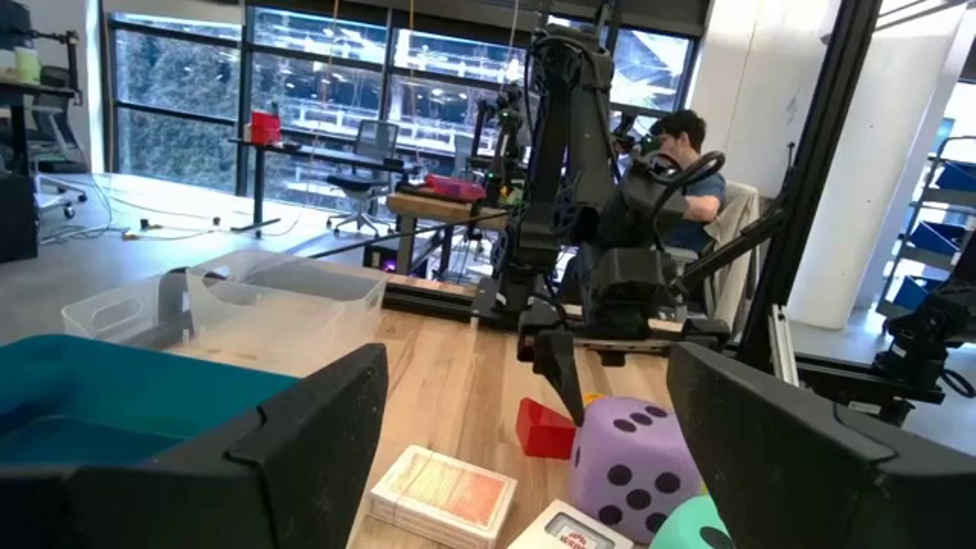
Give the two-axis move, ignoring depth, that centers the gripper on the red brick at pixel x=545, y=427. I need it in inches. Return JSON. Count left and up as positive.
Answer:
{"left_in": -1, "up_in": -9}
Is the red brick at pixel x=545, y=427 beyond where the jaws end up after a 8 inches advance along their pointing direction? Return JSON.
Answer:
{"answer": true}
